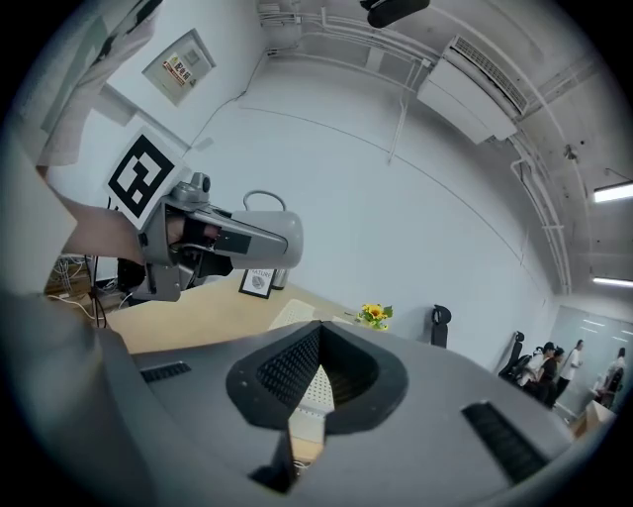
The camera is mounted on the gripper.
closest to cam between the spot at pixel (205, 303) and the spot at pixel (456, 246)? the spot at pixel (205, 303)
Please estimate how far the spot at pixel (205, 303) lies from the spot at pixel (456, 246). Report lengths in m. 1.921 m
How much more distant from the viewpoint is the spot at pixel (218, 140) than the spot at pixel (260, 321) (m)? 0.625 m
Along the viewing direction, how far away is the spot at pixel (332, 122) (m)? 1.149 m
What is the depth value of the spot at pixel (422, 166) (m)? 1.153 m
